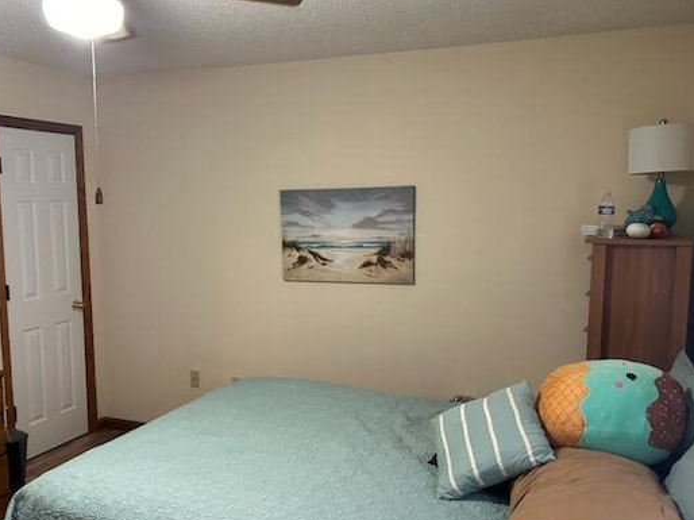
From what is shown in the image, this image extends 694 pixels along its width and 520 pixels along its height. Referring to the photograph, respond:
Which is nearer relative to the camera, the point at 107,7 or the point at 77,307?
the point at 107,7

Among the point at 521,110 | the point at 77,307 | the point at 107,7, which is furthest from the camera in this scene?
the point at 77,307

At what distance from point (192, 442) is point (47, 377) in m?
2.02

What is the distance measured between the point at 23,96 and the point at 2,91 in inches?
5.9

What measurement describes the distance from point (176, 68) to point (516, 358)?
110 inches

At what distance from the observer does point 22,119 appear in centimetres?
366

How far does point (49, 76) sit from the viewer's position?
385 centimetres

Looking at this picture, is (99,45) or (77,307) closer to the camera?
(99,45)

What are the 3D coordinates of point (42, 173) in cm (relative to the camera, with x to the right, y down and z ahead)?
(-193, -55, 381)

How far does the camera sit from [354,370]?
12.4 feet

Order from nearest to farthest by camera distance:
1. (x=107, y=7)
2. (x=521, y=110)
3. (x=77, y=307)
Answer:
(x=107, y=7) → (x=521, y=110) → (x=77, y=307)

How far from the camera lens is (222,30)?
10.1 ft

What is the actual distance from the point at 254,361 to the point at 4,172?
6.25 ft

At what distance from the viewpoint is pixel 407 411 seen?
109 inches

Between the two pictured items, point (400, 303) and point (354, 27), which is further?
point (400, 303)

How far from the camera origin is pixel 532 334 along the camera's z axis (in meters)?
3.42

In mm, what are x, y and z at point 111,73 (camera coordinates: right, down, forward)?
(-1596, -1259, 4099)

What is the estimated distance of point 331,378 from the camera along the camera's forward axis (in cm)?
383

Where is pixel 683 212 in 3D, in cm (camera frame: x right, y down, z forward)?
(170, -24, 312)

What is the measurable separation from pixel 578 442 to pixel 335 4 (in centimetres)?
204

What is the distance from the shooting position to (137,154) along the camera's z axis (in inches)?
163

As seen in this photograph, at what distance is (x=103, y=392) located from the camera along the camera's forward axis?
4.35 metres

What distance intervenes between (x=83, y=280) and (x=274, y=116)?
174cm
